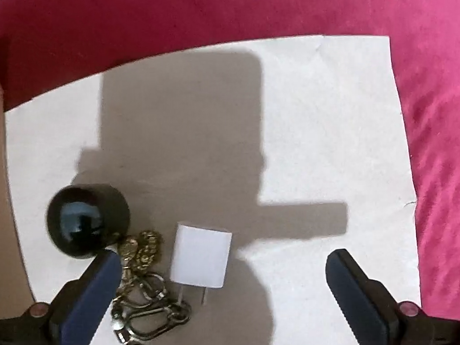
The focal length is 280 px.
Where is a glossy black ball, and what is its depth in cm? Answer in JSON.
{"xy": [81, 225], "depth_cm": 11.2}
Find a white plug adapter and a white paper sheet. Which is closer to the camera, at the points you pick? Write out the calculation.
White plug adapter: at (201, 254), depth ≈ 12.7 cm
White paper sheet: at (319, 134), depth ≈ 15.7 cm
Compare the depths: 12.7 < 15.7
Answer: white plug adapter
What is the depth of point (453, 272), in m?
0.17
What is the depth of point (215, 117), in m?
0.15
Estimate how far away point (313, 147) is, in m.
0.16
